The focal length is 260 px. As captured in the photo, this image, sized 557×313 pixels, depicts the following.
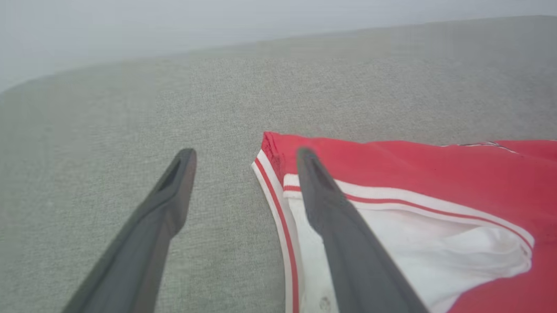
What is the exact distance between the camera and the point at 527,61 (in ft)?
1.151

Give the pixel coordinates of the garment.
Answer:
[446, 188]

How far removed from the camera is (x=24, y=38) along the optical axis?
17.27 inches

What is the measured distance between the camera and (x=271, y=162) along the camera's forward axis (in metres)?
0.230

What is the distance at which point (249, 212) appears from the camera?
0.207m

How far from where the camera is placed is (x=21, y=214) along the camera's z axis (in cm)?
20.0

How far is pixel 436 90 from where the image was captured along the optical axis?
30.3 centimetres

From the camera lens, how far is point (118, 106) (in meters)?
0.286

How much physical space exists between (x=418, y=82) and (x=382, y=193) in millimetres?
188

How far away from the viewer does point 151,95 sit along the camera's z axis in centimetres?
30.0

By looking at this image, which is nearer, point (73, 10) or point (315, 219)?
point (315, 219)

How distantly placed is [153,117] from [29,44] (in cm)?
45.3

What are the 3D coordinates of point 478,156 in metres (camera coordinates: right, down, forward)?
(0.175, 0.000, 0.234)

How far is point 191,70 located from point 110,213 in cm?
21.7

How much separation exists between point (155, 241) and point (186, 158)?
0.033m

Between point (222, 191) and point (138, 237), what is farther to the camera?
point (222, 191)

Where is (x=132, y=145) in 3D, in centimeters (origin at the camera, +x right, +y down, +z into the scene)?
(-14.7, -1.1, 24.6)

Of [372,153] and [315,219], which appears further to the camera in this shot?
[372,153]
